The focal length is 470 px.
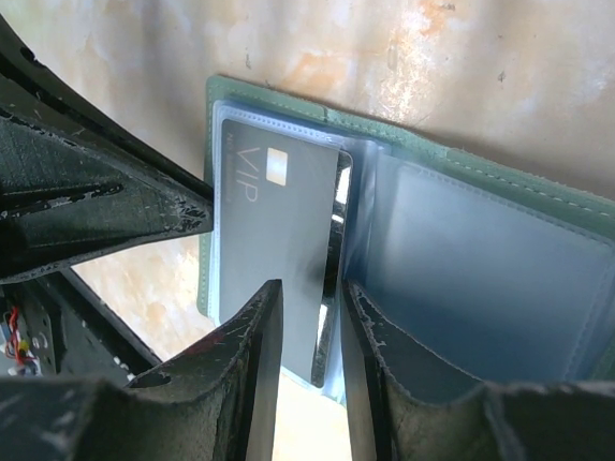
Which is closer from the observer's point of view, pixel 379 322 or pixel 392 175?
pixel 379 322

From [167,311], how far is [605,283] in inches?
8.05

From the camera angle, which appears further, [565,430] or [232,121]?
[232,121]

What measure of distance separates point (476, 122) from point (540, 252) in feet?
0.116

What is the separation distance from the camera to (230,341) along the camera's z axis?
9.4 centimetres

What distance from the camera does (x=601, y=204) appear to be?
0.325 feet

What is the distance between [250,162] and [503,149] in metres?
0.080

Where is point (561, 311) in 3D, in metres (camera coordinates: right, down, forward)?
(0.062, 0.020, 0.111)

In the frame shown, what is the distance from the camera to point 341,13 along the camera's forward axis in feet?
0.425

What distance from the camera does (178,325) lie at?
0.798ft

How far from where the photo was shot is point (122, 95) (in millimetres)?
219

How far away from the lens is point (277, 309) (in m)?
0.131

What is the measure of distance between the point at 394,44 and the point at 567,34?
0.139 ft

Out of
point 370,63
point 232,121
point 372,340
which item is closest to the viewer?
point 372,340

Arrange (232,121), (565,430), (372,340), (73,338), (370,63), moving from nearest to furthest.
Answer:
(565,430) → (372,340) → (370,63) → (232,121) → (73,338)

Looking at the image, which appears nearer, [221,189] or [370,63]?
[370,63]

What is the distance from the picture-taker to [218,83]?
171 millimetres

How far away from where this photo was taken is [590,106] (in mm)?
95

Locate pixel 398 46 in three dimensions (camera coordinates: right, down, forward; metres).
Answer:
(0.024, -0.049, 0.121)

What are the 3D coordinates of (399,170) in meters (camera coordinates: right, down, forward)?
(0.026, -0.017, 0.130)

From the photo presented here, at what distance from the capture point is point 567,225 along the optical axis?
4.12 inches

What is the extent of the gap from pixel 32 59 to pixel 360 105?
11.2 centimetres

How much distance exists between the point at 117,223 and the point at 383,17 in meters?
0.114
